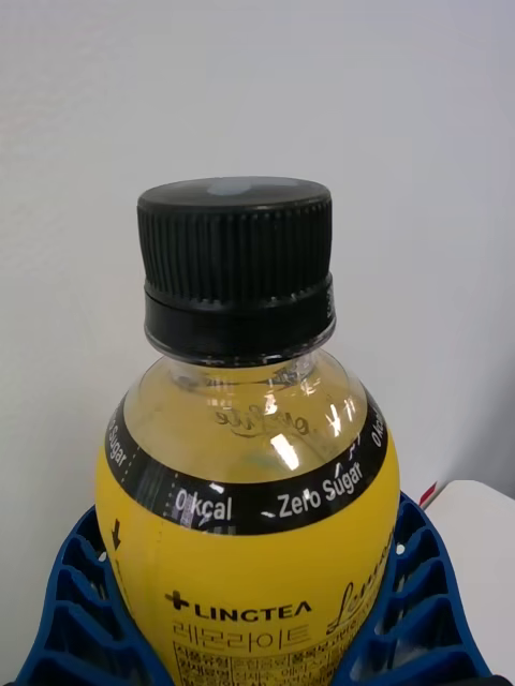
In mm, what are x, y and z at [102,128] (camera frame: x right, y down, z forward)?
(-67, -95, 183)

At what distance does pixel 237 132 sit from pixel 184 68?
3.8 cm

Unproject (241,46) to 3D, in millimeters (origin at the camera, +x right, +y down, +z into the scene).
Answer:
(-7, -151, 210)

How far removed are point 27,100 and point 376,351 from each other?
0.267m

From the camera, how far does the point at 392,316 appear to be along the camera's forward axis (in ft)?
1.071

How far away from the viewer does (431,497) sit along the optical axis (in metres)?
0.530

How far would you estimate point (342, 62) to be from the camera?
0.801 ft

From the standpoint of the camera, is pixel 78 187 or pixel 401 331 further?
pixel 401 331

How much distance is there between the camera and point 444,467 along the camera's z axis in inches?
19.27

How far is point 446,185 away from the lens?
1.064 ft

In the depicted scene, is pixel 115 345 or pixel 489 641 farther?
pixel 489 641

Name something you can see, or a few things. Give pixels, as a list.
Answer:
- black cap [233, 251]
- bottle [247, 536]

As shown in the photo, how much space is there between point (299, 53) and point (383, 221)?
11.9 centimetres

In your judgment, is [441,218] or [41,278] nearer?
[41,278]

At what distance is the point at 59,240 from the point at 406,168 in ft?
0.770

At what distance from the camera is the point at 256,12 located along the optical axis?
8.28 inches

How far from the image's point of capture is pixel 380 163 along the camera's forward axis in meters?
0.279

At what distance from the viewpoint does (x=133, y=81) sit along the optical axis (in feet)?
0.611
